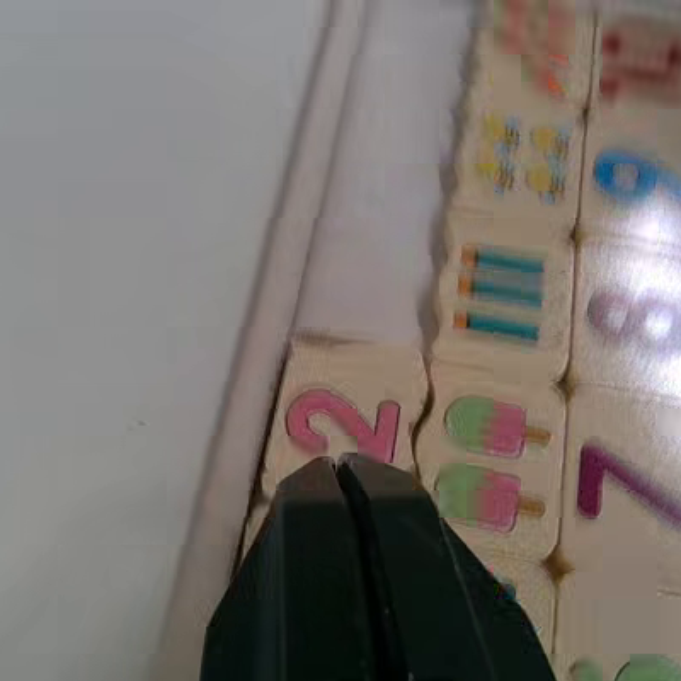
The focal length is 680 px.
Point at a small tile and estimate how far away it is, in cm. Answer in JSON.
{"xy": [353, 395], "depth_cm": 13.0}
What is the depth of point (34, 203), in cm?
14.8
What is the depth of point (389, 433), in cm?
12.6
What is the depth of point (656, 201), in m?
0.147
